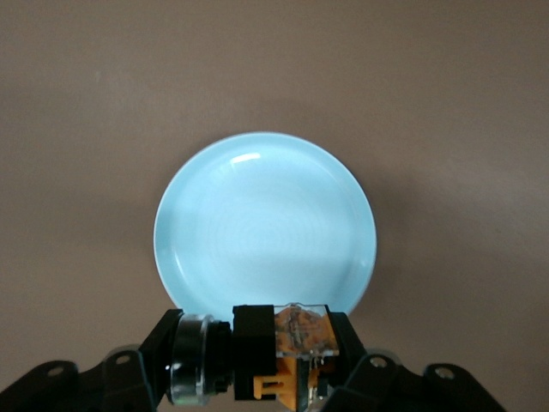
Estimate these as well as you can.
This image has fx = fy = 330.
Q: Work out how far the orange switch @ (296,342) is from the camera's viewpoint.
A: About 0.127 m.
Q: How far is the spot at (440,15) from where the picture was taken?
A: I'd say 0.263 m.
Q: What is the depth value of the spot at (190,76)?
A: It's roughly 0.274 m from the lens.
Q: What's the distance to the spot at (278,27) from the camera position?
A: Estimated at 0.267 m.
